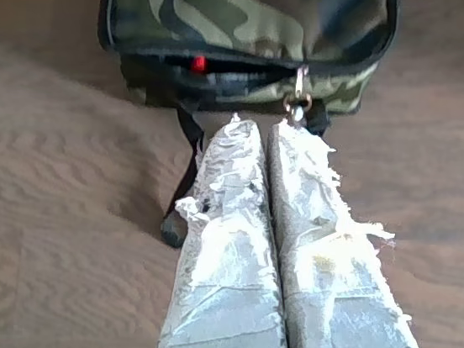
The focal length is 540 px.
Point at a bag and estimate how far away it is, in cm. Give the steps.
Position in the image: (250, 9)
Edge pixels: (121, 68), (366, 83)
Size in pixels = √((366 - 121)² + (83 - 68)²) = 245 px
Actual size ≈ 26.6 cm
Depth = focal length · actual size / size in pixels = 540 · 26.6 / 245 = 58.6 cm
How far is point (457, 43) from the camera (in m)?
0.730
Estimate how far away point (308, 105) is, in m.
0.586
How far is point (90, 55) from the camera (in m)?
0.738
